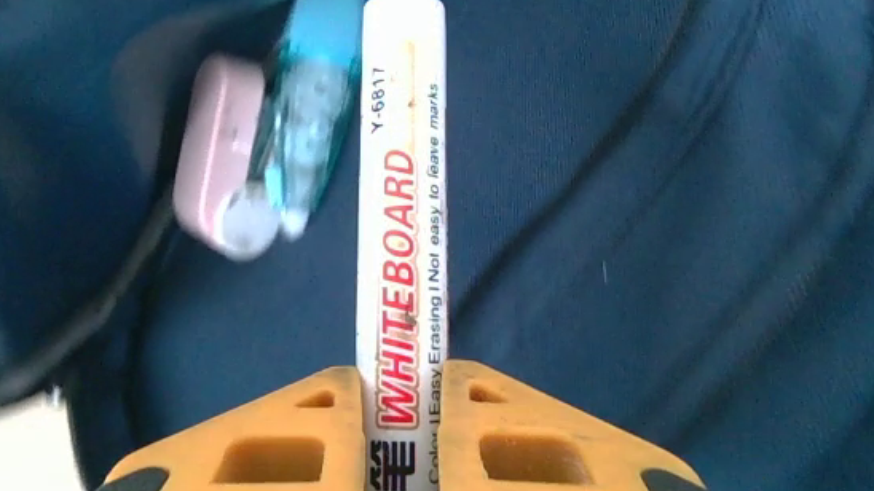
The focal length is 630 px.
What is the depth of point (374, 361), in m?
0.088
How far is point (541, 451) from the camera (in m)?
0.072
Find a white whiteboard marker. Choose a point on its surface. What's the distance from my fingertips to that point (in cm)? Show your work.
Where the fingertips would meet: pixel (405, 396), depth ≈ 9.4 cm
White whiteboard marker: pixel (402, 198), depth ≈ 9.4 cm
Ahead = object depth - fingertip depth = 9.4 - 9.4 = 0.0 cm
Right of the fingertips ≈ 0.0 cm
Down from the fingertips ≈ -3.0 cm
Distance = sqrt(ahead^2 + right^2 + down^2) = sqrt(0.0^2 + 0.0^2 + (-3.0)^2) = 3.0 cm
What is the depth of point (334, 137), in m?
0.218
